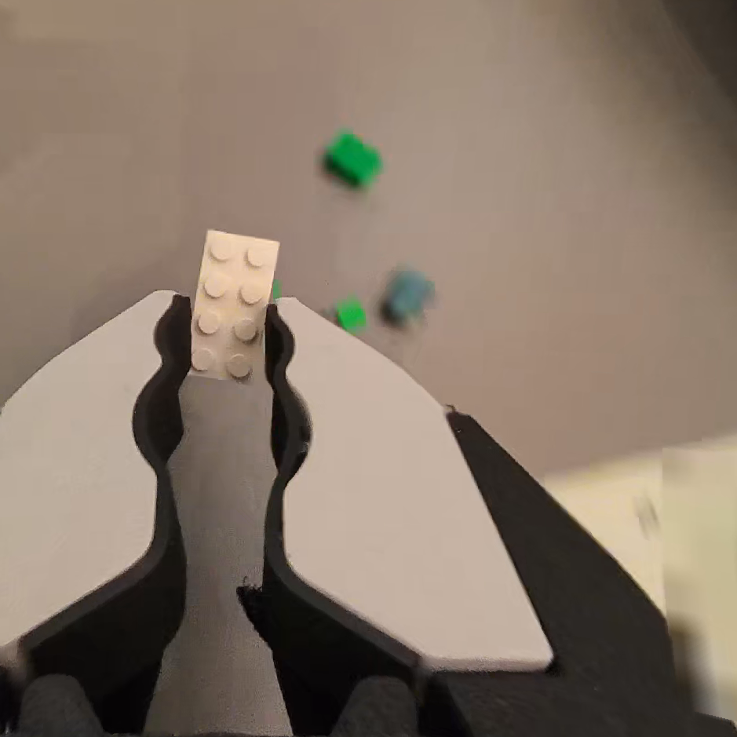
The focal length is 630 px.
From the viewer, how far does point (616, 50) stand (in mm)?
239

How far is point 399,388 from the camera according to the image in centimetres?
10.4

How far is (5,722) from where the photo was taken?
0.187ft

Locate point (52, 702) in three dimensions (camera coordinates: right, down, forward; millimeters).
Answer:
(-29, 31, 53)

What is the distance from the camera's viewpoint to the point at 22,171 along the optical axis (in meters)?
0.172

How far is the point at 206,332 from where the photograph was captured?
0.135 meters

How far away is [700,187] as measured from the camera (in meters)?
0.241

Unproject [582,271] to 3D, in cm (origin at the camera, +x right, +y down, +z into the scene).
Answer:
(6.3, -3.2, 22.4)

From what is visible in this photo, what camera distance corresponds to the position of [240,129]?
195 mm

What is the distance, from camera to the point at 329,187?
0.201 meters

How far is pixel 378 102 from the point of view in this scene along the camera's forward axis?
210 mm
